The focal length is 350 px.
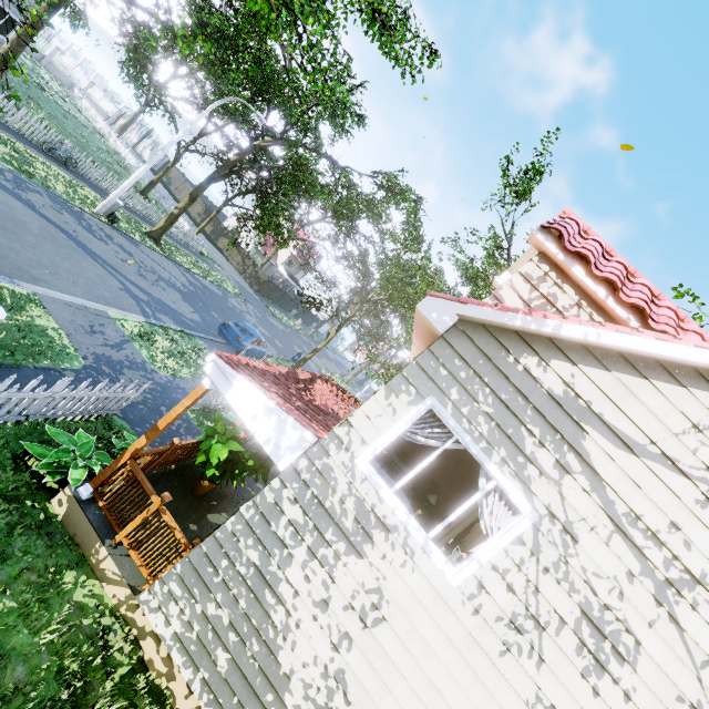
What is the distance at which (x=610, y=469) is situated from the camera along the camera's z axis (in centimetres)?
439

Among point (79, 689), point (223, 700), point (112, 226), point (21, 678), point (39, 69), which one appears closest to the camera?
point (21, 678)

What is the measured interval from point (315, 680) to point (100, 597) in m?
3.25

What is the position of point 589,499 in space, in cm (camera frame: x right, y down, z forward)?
(292, 180, 440)

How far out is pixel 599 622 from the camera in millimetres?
4238

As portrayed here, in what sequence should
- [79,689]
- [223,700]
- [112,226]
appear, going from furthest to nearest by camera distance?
1. [112,226]
2. [223,700]
3. [79,689]

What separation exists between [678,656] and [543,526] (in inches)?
77.0

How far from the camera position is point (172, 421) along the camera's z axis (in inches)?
217

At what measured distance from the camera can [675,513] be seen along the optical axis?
4.24 metres

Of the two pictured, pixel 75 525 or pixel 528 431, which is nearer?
pixel 528 431

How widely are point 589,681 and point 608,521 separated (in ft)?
6.09

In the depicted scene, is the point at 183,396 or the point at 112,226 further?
the point at 112,226

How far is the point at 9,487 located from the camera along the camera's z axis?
5.18 meters

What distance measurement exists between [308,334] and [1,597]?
5075 cm

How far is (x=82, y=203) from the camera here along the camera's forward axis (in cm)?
1611

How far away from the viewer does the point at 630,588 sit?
4.23 meters

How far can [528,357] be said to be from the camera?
4672 millimetres

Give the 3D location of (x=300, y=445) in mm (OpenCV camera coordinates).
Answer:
(-758, 1290, 5004)

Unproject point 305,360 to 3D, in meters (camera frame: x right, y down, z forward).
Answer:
(-3.48, 0.43, 25.00)

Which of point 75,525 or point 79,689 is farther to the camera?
point 75,525

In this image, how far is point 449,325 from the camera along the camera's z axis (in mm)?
4594

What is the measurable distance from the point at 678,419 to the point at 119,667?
7.82 meters

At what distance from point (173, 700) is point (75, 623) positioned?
1718mm
